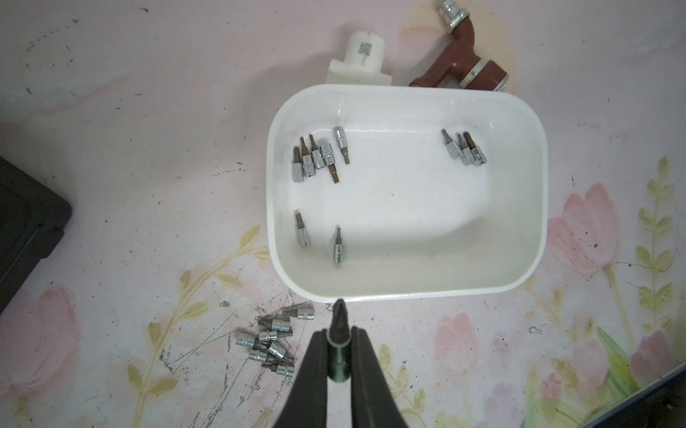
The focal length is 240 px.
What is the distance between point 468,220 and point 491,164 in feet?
0.208

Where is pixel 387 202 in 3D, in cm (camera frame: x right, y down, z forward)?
(5.3, -0.7, 26.3)

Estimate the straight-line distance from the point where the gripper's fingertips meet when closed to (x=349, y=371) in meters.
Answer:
0.012

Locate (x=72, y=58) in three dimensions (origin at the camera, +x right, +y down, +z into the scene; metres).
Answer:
(-0.253, -0.134, 0.228)

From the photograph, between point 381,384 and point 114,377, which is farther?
point 114,377

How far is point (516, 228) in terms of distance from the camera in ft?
0.789

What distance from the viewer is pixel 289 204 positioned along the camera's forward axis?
24.7 cm

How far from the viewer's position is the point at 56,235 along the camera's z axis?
0.709ft

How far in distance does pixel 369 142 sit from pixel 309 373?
22.2 centimetres

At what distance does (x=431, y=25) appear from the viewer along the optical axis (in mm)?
268

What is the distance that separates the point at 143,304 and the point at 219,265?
81mm

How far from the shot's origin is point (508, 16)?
27.9cm

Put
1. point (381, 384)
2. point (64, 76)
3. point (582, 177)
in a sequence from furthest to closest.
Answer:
1. point (582, 177)
2. point (64, 76)
3. point (381, 384)

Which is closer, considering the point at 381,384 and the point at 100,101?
the point at 381,384

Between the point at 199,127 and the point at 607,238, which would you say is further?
the point at 607,238

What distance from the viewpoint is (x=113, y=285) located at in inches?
9.33

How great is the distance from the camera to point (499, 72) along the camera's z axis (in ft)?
0.783

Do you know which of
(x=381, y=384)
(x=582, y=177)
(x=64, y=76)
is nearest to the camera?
(x=381, y=384)

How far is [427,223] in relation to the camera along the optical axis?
26.9cm

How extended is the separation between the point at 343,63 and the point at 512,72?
0.680ft

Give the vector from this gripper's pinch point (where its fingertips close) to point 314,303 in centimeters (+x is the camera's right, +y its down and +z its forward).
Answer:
(-2.7, 4.5, 16.6)

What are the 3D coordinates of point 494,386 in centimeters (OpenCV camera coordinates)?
(18.7, 19.9, 28.8)

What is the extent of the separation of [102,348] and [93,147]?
0.184 metres

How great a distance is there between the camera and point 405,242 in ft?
0.875

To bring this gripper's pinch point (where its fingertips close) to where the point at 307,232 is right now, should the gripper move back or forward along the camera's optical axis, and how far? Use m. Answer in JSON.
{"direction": "forward", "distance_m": 0.155}

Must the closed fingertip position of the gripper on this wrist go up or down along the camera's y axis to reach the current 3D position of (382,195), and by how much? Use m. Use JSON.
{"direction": "up", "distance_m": 0.064}

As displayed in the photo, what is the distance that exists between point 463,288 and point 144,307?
1.002 feet
